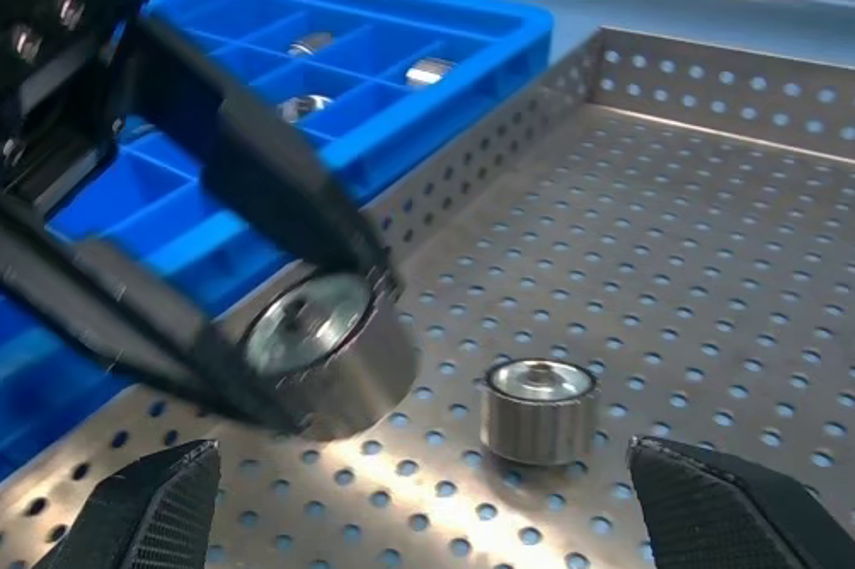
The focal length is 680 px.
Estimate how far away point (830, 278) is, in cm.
27.9
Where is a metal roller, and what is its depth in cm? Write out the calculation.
Position in the image: (540, 402)
Edges: (482, 413), (596, 413)
Span in the image = 596 - 482 = 114 px
True span: about 3.6 cm
Depth = focal length * true span / span in the image = 680 * 3.6 / 114 = 21.5 cm
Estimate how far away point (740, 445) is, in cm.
22.8
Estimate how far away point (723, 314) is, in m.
0.27
